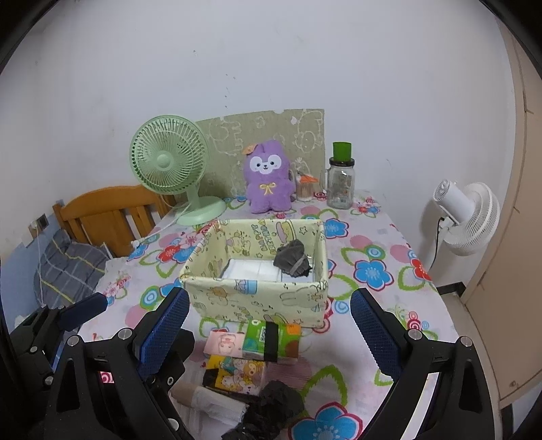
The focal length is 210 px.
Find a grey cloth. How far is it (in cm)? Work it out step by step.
Location: (291, 257)
Edge pixels: (274, 266), (307, 255)
Span in the image = sqrt((307 - 274)^2 + (266 - 255)^2) = 35 px
Real span ≈ 5.8 cm
Distance = focal length * real span / span in the image = 210 * 5.8 / 35 = 34.8 cm
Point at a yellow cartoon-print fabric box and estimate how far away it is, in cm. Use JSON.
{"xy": [257, 298], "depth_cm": 25.1}
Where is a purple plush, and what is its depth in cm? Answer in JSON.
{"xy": [269, 176], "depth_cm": 57.0}
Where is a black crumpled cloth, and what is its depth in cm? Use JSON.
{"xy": [274, 406], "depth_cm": 16.6}
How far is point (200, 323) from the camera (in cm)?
30.8
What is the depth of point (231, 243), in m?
0.400
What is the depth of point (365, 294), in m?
0.099
